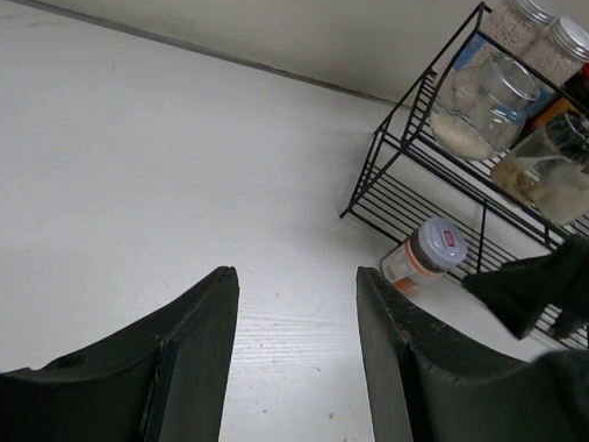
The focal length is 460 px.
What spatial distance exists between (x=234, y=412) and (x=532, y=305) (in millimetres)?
280

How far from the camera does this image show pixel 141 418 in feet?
0.219

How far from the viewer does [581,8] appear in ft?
2.277

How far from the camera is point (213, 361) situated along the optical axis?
0.366 feet

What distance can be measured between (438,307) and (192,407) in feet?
1.771

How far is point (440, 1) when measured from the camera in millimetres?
655

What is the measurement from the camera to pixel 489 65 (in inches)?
18.33

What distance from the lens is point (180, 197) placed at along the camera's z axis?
512 mm

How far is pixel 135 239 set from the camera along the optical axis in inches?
18.31

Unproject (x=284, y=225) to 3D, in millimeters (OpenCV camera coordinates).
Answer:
(-12, 5, 553)

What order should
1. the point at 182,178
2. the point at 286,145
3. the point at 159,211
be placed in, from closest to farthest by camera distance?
the point at 159,211, the point at 182,178, the point at 286,145

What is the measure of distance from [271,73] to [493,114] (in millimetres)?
346

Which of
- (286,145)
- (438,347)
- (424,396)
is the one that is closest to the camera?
(424,396)

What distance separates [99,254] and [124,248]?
24mm

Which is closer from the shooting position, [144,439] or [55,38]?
[144,439]

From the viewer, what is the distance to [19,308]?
1.280 ft

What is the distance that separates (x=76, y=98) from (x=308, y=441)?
444 mm

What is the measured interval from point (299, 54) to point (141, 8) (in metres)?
0.232

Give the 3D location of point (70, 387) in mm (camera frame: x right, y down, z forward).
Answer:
(-24, 18, 48)

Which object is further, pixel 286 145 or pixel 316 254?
pixel 286 145

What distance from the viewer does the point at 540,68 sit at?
49.1 centimetres

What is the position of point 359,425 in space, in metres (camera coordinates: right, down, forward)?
(0.067, 0.209, 0.459)
